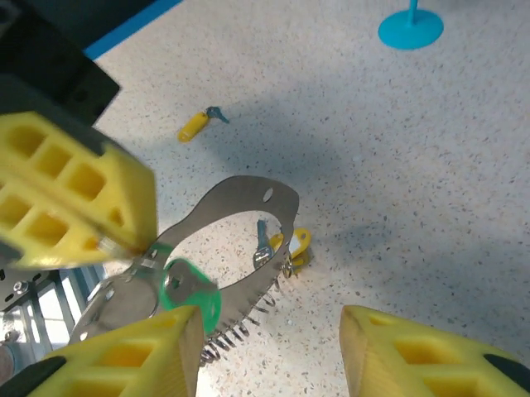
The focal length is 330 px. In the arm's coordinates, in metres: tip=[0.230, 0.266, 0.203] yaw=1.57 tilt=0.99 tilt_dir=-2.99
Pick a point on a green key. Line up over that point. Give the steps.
Green key: at (190, 290)
Spot straight below the gripper: (325, 361)
Gap right in the image ≈ -0.036 m
Gap up in the image ≈ 0.017 m
Image right, in the arm's axes = (cos(yaw), sin(yaw)) = (cos(1.57), sin(1.57)) = (0.001, 1.000)
Image up, in the arm's axes = (-sin(yaw), cos(yaw)) = (-1.000, 0.001)
Move = gap right × image right + gap up × image up = -0.036 × (0.001, 1.000) + 0.017 × (-1.000, 0.001) = (-0.017, -0.036) m
Target = tip + move = (0.230, 0.266) + (-0.017, -0.036) = (0.213, 0.230) m
Length of the move = √((-0.017)² + (-0.036)²) = 0.040 m
Lined up before moving (within 0.02 m)? 0.040 ≥ 0.02, so no
